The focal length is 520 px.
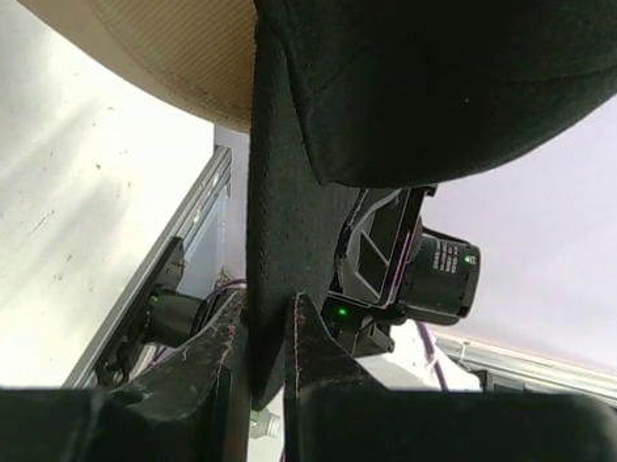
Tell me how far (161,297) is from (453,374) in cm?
32.1

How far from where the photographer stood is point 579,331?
0.889 meters

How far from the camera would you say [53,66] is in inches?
12.08

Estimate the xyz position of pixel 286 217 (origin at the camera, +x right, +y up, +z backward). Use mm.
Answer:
(-5, 3, -123)

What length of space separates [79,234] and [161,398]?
0.349 metres

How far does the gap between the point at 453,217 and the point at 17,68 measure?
2.072 feet

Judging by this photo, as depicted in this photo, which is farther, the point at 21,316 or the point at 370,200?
the point at 21,316

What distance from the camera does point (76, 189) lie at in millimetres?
365

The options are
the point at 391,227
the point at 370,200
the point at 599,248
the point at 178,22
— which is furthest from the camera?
the point at 599,248

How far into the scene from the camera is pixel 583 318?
86.6 centimetres

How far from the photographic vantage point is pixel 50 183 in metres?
0.332

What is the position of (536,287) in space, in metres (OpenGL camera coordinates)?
(0.370, -0.092, -0.842)

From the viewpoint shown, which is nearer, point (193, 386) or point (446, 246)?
point (193, 386)

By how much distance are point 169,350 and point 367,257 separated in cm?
42.2

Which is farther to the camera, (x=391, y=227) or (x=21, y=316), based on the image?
(x=21, y=316)

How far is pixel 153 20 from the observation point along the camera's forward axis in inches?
4.09

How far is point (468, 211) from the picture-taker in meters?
0.765

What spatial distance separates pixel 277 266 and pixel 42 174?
0.258 m

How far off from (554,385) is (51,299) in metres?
0.891

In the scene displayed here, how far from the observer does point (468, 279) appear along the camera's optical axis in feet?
1.240

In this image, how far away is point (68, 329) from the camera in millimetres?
400

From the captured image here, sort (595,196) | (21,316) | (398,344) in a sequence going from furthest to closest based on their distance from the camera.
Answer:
(595,196), (398,344), (21,316)

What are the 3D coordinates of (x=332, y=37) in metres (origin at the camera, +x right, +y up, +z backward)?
(0.004, 0.036, -0.098)
